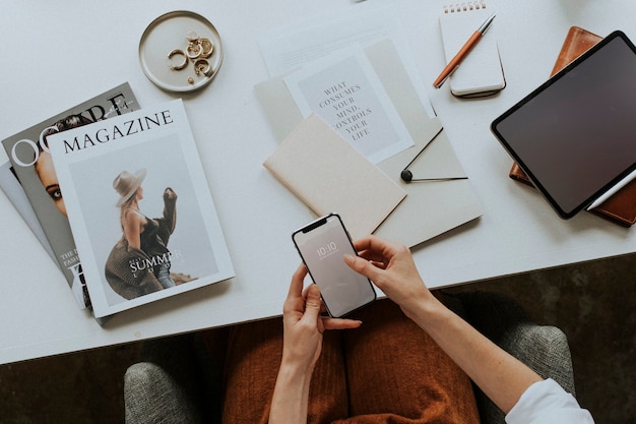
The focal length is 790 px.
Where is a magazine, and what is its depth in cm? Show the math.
Position in the image: (140, 207)
Opposite edges: (114, 118), (165, 297)
Size in pixels = √((165 − 114)² + (297 − 118)²) = 186 px
True size ≈ 27.7 cm
Depth = focal length × true size ÷ size in pixels = 790 × 27.7 ÷ 186 = 117.7 cm
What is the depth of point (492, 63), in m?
1.209
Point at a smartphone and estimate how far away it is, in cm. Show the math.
Position in the image: (332, 265)
Opposite edges: (313, 221), (354, 310)
Size in pixels = √((354 − 313)² + (310 − 221)²) = 98 px
True size ≈ 14.1 cm
Depth = focal length × true size ÷ size in pixels = 790 × 14.1 ÷ 98 = 113.7 cm
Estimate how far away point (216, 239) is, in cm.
117.5
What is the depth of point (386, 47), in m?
1.224
